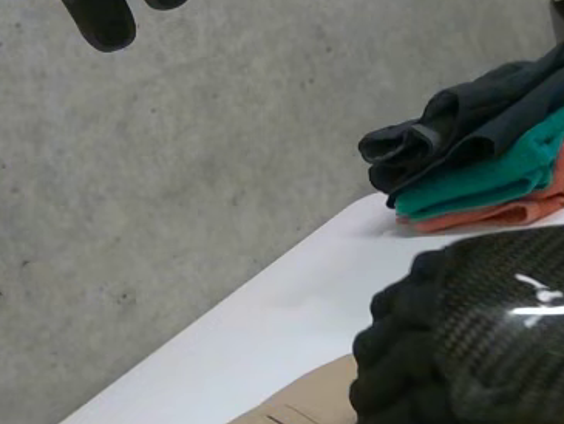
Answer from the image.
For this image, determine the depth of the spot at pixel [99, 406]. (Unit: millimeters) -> The depth is 679mm.
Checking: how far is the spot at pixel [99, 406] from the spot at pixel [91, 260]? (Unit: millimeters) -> About 161mm, straight-line.
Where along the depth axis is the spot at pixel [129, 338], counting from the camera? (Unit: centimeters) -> 74.8cm.
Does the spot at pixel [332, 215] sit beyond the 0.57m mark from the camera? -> yes
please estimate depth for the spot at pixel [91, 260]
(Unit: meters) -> Estimated at 0.728m.
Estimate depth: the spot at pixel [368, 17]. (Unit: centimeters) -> Approximately 107.9cm.
